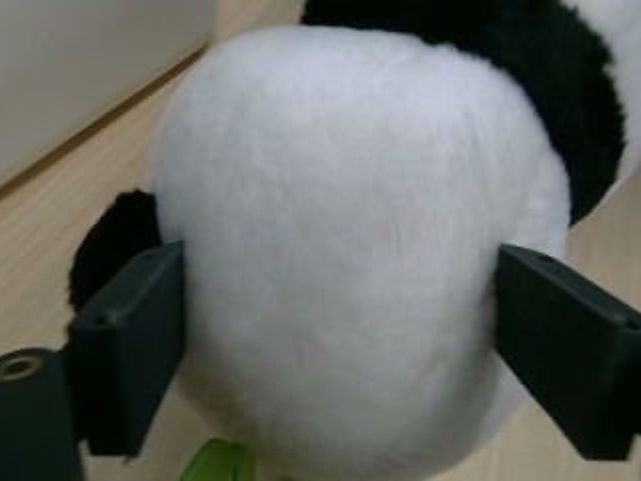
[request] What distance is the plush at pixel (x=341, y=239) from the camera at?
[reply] 9.8 centimetres.
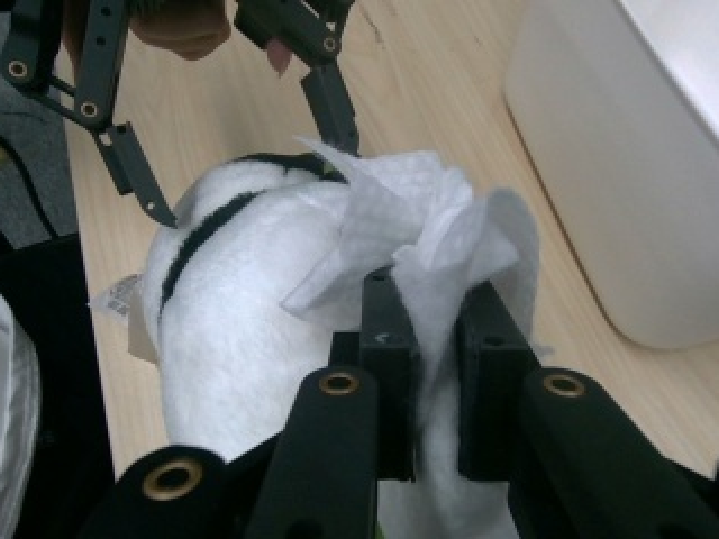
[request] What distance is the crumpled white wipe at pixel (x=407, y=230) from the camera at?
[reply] 10.9 centimetres.
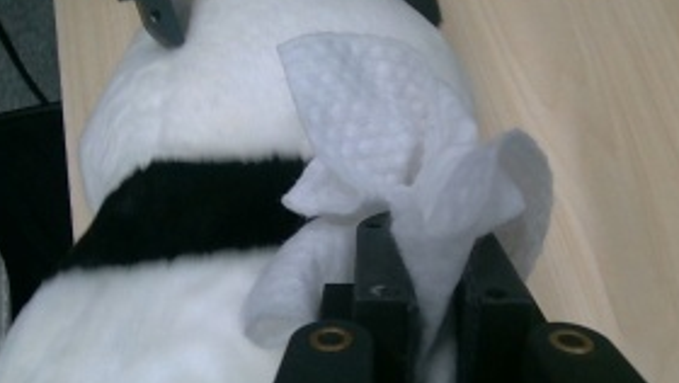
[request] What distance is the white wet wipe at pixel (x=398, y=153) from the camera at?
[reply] 12.0 centimetres.
